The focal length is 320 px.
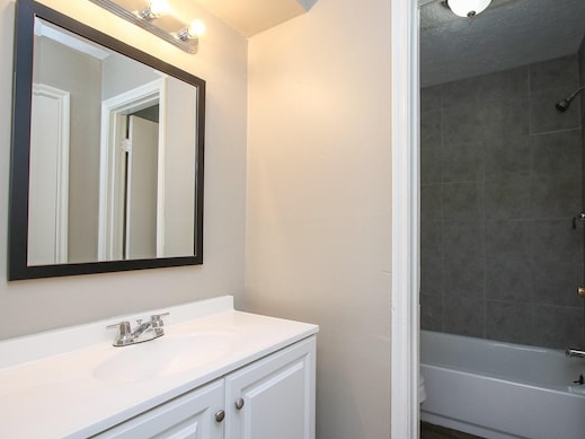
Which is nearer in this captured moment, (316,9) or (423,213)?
(316,9)

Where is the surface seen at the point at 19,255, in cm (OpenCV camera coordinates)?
(-76, 10, 94)

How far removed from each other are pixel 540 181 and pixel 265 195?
6.69 feet

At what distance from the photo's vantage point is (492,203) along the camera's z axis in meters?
2.39

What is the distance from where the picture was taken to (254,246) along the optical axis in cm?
161

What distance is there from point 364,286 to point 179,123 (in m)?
1.02

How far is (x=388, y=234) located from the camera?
120 cm

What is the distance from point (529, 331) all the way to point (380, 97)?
216 cm

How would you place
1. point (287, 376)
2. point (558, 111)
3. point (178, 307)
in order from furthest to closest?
point (558, 111)
point (178, 307)
point (287, 376)

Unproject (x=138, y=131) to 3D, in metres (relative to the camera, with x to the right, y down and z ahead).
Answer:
(-0.58, -0.33, 1.25)

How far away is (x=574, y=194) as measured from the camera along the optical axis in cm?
207

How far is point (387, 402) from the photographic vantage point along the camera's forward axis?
1.18 meters

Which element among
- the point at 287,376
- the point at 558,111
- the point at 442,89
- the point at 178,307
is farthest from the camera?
the point at 442,89

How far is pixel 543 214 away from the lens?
2174 millimetres

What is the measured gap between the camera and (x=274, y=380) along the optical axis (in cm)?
103

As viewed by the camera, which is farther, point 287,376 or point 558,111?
point 558,111

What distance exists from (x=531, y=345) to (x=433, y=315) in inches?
27.7

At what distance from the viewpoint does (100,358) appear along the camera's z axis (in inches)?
38.9

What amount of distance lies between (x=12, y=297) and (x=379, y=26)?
1.53 meters

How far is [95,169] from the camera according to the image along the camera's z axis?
1130 mm

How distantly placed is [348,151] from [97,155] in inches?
36.2

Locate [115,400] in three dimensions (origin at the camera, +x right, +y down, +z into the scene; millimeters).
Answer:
(-373, 383, 698)

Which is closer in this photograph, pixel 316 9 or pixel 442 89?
pixel 316 9
